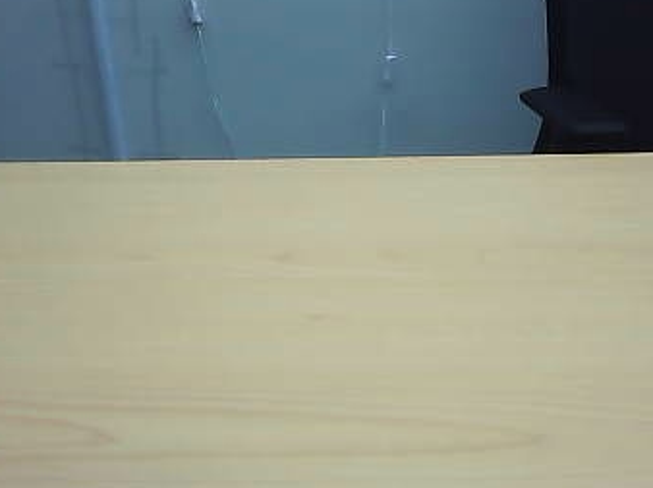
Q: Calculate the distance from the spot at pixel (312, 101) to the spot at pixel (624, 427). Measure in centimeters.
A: Around 158 centimeters
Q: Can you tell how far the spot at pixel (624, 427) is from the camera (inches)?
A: Around 15 inches
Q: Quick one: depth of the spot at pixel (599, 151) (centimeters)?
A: Around 121 centimeters
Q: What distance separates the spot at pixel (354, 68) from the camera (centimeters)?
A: Around 187 centimeters
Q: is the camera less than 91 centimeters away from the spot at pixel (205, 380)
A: Yes
